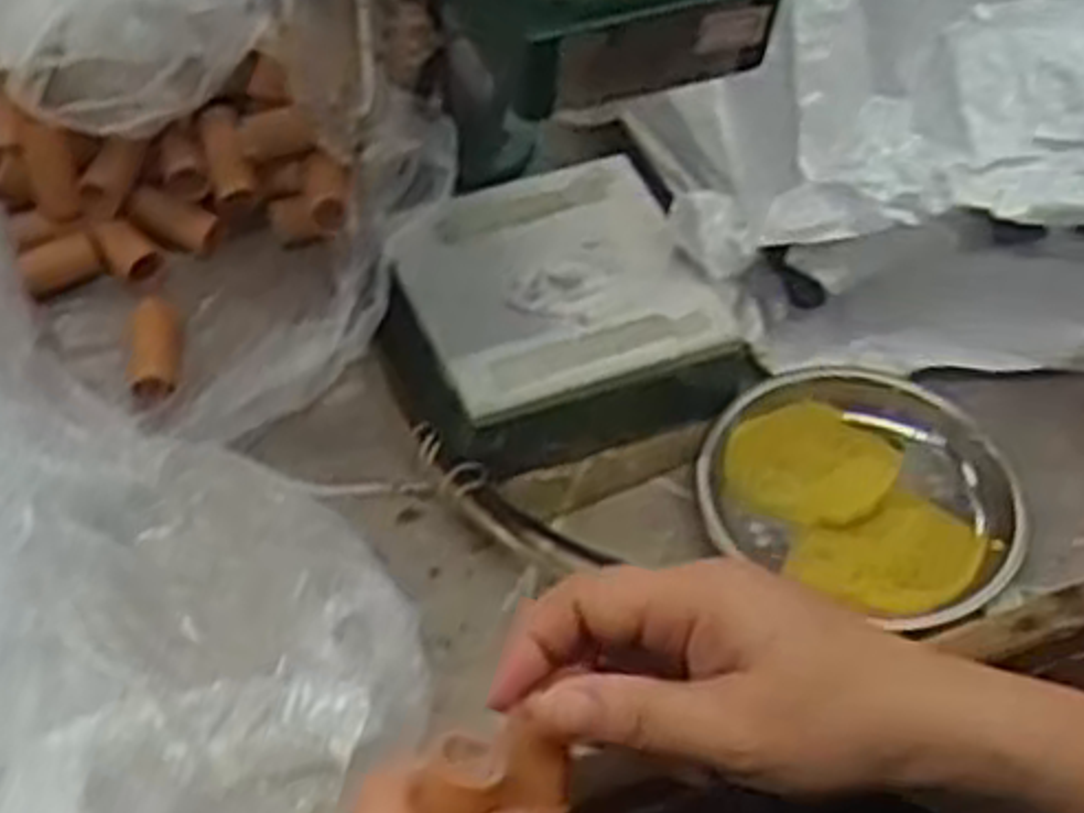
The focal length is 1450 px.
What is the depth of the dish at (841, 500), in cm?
59.7
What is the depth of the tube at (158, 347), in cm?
63.4
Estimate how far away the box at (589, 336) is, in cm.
62.6
